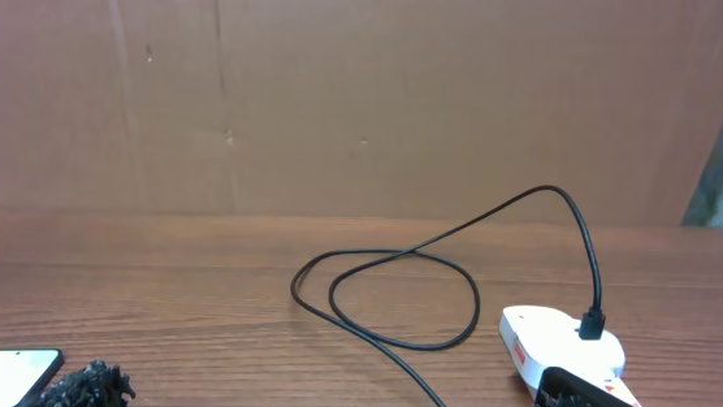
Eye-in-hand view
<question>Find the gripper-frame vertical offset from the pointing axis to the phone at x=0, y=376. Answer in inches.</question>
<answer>down: 6.8 inches</answer>
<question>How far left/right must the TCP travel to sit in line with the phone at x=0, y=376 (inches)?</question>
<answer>left: 10.5 inches</answer>
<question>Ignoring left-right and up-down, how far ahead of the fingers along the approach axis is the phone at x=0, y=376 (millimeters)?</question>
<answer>~182 millimeters</answer>
